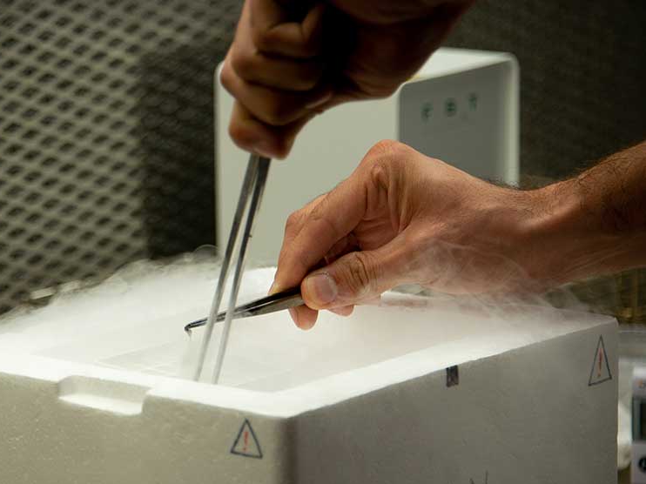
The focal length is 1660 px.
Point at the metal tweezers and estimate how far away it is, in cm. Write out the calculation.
Position in the image: (243, 206)
Endpoints: (198, 379), (260, 156)
Size in pixels = sqrt((260 - 198)^2 + (379 - 156)^2) = 231 px
True size: about 13.0 cm
Distance = focal length * true size / size in pixels = 1660 * 13.0 / 231 = 93.4 cm
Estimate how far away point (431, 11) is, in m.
0.84
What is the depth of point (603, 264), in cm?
125.7
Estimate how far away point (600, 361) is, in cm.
117.5
